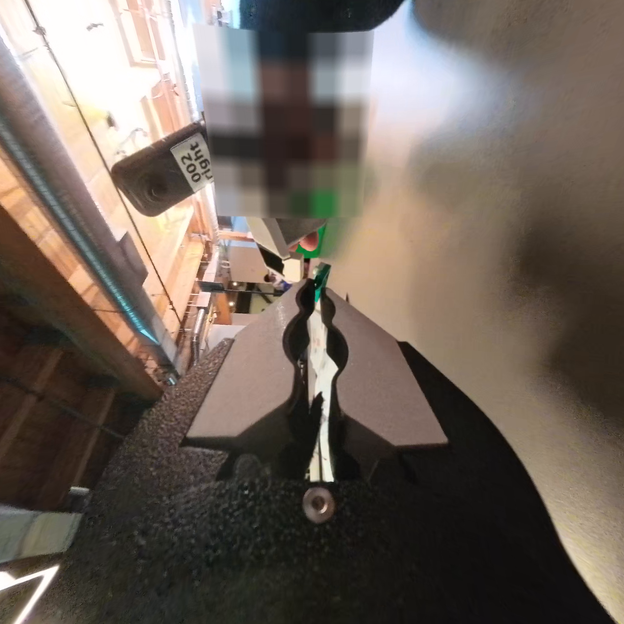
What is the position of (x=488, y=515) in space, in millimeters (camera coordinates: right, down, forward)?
(34, 39, 51)

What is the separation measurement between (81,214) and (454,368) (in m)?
3.21

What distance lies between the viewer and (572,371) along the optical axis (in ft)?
0.25

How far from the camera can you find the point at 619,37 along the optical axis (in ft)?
0.23

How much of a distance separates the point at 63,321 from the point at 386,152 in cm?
364.8

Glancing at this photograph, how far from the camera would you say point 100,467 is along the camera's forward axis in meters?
3.81

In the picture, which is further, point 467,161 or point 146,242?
point 146,242

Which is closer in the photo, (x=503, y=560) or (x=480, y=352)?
(x=503, y=560)

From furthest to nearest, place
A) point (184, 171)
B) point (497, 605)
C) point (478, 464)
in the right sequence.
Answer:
point (184, 171) > point (478, 464) > point (497, 605)

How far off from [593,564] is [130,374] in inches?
186.51

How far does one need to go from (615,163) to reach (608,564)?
0.10m

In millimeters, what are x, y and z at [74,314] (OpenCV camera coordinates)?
(-2422, 25, 2824)

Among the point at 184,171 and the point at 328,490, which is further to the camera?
the point at 184,171

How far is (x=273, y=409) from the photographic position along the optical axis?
0.07 m

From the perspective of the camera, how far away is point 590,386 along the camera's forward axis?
7.2 cm

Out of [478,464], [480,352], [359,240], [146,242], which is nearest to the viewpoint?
[478,464]

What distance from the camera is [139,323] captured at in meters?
3.60

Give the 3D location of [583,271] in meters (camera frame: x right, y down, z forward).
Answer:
(0.077, -0.011, 0.076)

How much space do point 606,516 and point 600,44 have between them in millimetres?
127

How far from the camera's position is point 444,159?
14.9 centimetres

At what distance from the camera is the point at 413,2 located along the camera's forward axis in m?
0.20

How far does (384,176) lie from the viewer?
24.0cm

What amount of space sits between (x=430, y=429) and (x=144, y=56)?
6.66 m
